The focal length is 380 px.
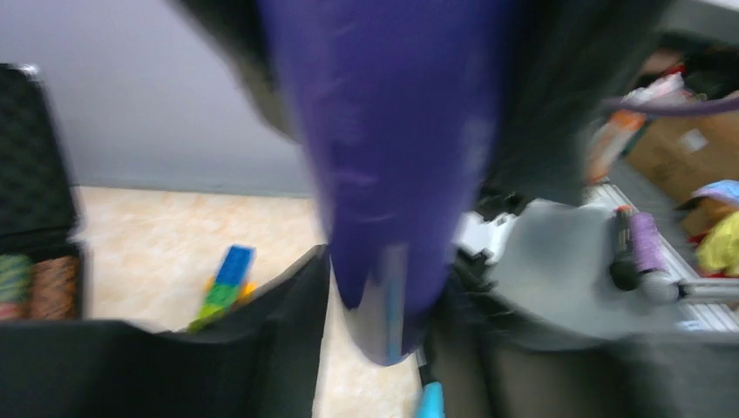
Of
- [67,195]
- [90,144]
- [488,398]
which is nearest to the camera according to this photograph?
[488,398]

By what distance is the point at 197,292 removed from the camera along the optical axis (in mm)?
501

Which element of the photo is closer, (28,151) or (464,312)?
(464,312)

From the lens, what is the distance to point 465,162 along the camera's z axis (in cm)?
6.7

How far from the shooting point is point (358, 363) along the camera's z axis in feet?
1.547

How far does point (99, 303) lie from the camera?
462 millimetres

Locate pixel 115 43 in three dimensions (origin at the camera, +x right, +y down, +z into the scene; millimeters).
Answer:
(-374, -239, 536)

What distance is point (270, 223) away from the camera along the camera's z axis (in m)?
0.619

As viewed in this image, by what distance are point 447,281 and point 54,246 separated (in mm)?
553

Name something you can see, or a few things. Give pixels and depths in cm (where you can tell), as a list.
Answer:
- light blue microphone (430, 402)
- multicoloured block train (225, 283): 46.3 cm

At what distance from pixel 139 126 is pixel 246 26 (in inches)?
27.45

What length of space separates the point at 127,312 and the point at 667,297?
0.817 metres

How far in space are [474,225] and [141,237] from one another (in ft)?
1.548

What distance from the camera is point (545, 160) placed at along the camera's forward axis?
67 millimetres

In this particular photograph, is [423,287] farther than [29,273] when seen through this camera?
No

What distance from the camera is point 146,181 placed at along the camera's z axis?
0.644 m

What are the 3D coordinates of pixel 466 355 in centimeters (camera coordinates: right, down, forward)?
(1.9, 3.0, 7.7)

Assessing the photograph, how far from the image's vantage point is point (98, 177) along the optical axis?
633 millimetres
